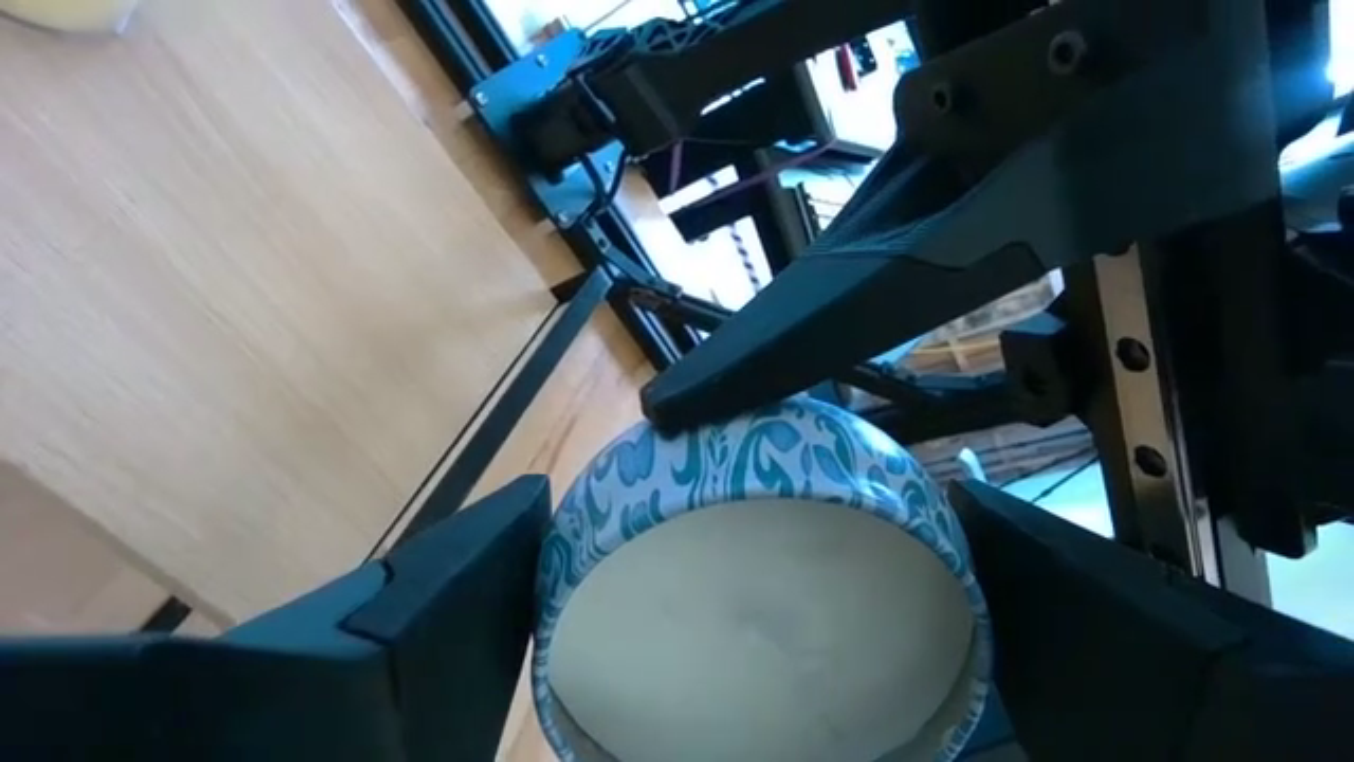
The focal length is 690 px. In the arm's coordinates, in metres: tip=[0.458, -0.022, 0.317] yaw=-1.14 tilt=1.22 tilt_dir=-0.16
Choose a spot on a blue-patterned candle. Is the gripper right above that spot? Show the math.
Blue-patterned candle: pixel (764, 572)
Where the gripper would land: (746, 506)
Gap right in the picture: about -0.010 m (measured in the arm's xy plane; from this camera angle, the point appears right of the landing spot)
Gap up in the picture: about -0.014 m
Picture right, in the arm's axes = (cos(yaw), sin(yaw)) = (cos(-1.14), sin(-1.14)) = (0.418, -0.909)
Picture up, in the arm's axes = (-sin(yaw), cos(yaw)) = (0.909, 0.418)
Move = gap right * picture right + gap up * picture up = -0.010 * (0.418, -0.909) + (-0.014) * (0.909, 0.418) = (-0.017, 0.003) m
Goal = tip + move = (0.458, -0.022) + (-0.017, 0.003) = (0.441, -0.019) m
Distance to move = sqrt((-0.017)^2 + 0.003^2) = 0.017 m
Lined up (within 0.02 m)? 0.017 < 0.02, so yes
